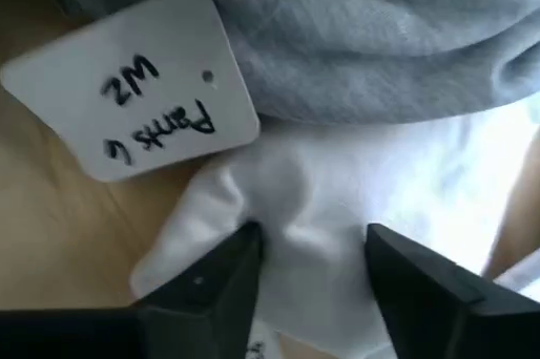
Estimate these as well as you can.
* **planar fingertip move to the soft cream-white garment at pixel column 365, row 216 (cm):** right: 1.5 / up: 0.7
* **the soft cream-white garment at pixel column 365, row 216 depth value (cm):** 10.7
